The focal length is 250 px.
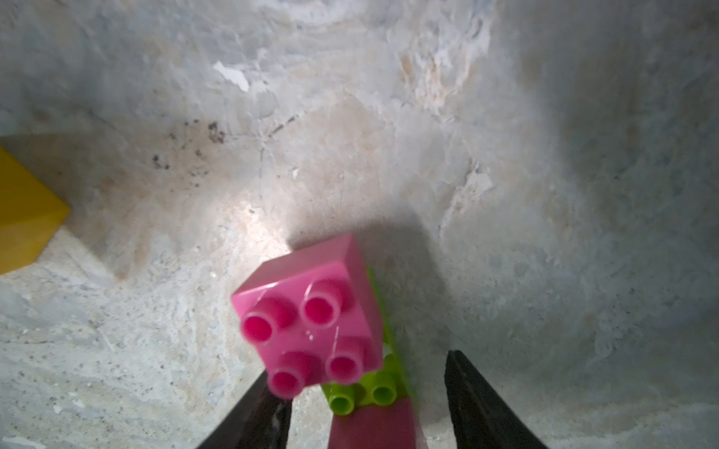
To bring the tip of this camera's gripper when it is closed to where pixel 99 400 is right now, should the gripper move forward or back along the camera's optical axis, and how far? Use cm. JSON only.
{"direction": "forward", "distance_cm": 2.2}

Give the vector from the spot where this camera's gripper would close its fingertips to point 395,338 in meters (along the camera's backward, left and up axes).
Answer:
(-0.004, -0.011, 0.007)

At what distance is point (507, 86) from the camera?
74mm

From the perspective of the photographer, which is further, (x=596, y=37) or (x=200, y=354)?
(x=200, y=354)

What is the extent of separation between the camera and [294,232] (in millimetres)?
90

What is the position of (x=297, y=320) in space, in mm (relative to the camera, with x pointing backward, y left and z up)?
(-62, 17, -23)

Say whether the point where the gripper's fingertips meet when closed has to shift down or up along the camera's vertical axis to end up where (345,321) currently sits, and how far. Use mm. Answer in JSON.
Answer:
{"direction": "up", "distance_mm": 28}

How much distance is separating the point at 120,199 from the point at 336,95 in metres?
0.084

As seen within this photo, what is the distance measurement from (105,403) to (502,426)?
167 mm

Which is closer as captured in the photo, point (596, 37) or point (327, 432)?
point (596, 37)

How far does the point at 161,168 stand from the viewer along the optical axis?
0.086m

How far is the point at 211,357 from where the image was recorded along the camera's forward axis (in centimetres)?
10.7

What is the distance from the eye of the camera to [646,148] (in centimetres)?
7.7

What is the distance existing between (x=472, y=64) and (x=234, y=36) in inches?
2.76

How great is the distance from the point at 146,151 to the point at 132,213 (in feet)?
0.076

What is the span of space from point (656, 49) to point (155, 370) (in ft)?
0.678

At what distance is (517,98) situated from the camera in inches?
2.95

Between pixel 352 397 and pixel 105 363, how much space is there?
113mm

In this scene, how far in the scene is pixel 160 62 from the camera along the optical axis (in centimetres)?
7.7

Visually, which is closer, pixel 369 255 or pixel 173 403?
pixel 369 255

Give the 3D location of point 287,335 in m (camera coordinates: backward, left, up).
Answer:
(-0.063, 0.020, -0.027)

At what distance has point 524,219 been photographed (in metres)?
0.085

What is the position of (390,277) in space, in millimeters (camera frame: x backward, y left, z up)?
(-93, -9, -19)

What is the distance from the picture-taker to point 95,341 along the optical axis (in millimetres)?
108

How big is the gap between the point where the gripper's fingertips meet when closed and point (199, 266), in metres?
0.073
